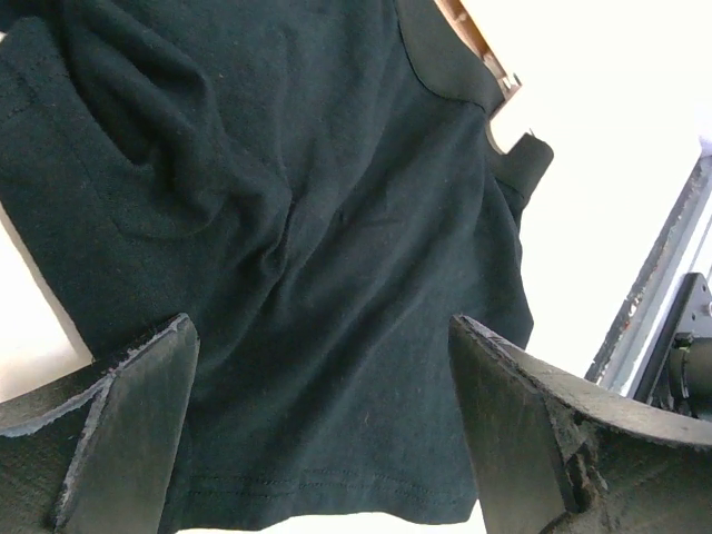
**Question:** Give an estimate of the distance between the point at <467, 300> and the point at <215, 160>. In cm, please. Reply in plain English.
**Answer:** The real-world distance between the point at <467, 300> and the point at <215, 160> is approximately 14.7cm.

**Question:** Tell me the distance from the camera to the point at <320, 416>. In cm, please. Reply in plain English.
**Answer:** The point at <320, 416> sits 17.1cm from the camera.

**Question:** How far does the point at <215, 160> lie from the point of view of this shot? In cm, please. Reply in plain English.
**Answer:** The distance from the camera to the point at <215, 160> is 14.2cm.

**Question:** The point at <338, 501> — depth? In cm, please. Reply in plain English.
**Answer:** The camera is separated from the point at <338, 501> by 18.1cm.

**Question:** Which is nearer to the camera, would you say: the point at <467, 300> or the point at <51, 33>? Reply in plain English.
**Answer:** Of the point at <467, 300> and the point at <51, 33>, nearest the camera position is the point at <51, 33>.

